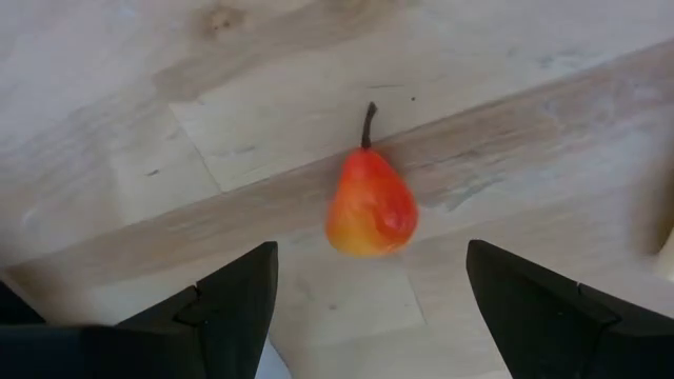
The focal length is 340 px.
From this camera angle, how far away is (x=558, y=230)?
0.131 meters

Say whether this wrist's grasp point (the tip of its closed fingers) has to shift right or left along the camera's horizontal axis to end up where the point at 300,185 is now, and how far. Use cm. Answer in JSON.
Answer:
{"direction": "left", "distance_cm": 2.5}

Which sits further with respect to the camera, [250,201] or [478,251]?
[250,201]

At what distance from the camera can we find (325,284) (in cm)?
15.2

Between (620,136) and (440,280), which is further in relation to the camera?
(440,280)

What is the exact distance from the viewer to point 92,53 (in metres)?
0.110

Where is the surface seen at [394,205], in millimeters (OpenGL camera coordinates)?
(18, -4, -111)

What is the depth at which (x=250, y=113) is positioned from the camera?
0.116 metres

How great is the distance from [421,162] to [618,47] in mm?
66

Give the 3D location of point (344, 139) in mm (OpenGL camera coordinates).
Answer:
(2, 19, -119)

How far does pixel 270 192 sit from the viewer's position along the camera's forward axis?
0.429 feet

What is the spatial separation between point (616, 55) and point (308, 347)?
172 millimetres

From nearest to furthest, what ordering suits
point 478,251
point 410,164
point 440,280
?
point 478,251 → point 410,164 → point 440,280

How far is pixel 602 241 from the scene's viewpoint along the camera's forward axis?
0.132 meters

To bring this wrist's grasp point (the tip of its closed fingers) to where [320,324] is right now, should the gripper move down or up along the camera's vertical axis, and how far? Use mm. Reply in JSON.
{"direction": "down", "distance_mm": 45}

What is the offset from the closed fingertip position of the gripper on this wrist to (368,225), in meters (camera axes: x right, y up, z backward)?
(-0.001, 0.008, -0.001)

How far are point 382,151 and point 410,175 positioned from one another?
0.014m

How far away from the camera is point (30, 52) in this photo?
0.111m

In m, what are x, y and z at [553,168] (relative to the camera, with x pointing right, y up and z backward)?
(0.075, 0.008, -0.119)

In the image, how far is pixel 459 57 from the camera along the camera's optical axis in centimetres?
10.4

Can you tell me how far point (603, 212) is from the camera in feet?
0.412

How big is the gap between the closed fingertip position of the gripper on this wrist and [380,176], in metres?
0.025

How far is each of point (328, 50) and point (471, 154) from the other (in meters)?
0.060

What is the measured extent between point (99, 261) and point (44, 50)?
0.090 m

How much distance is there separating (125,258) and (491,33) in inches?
6.65

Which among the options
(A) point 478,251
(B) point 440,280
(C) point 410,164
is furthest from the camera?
(B) point 440,280

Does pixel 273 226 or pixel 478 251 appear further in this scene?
pixel 273 226
